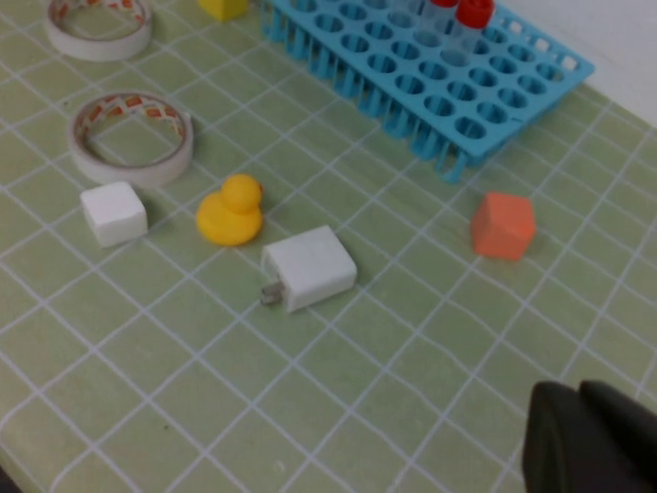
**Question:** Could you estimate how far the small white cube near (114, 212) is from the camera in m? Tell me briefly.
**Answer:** From the viewpoint of this photo, the small white cube near (114, 212) is 0.427 m away.

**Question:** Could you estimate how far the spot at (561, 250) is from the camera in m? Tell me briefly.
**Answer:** From the viewpoint of this photo, the spot at (561, 250) is 0.522 m away.

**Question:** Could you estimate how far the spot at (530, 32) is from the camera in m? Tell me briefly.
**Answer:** From the viewpoint of this photo, the spot at (530, 32) is 0.620 m away.

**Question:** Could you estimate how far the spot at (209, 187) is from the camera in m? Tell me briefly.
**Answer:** From the viewpoint of this photo, the spot at (209, 187) is 0.491 m away.

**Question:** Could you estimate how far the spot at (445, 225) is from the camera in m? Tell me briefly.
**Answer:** From the viewpoint of this photo, the spot at (445, 225) is 0.514 m away.

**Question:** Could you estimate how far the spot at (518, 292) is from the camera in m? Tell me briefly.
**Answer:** From the viewpoint of this photo, the spot at (518, 292) is 0.487 m away.

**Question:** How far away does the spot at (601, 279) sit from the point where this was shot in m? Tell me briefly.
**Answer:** Seen from the camera, the spot at (601, 279) lies at a depth of 0.512 m.

